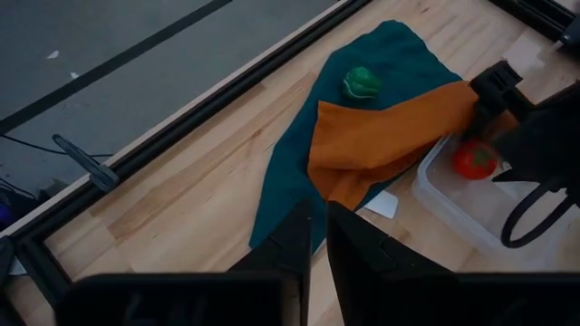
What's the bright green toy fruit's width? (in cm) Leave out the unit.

5.7

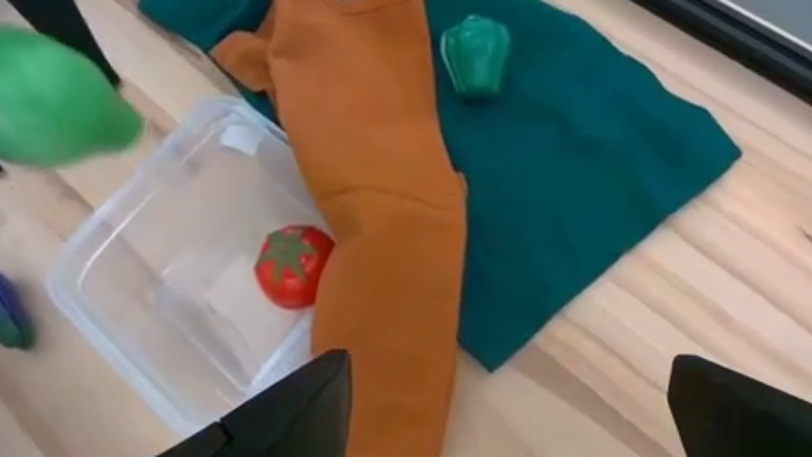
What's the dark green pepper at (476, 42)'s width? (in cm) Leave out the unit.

4.6

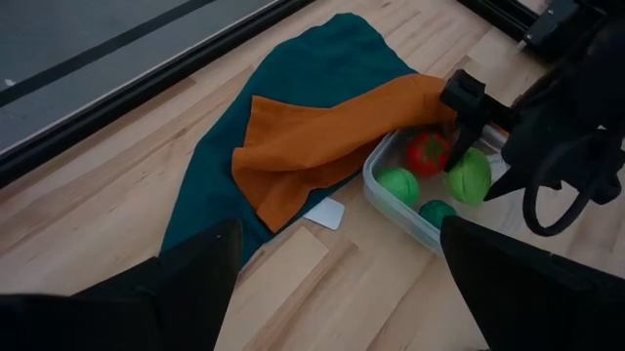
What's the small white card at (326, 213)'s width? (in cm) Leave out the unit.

3.5

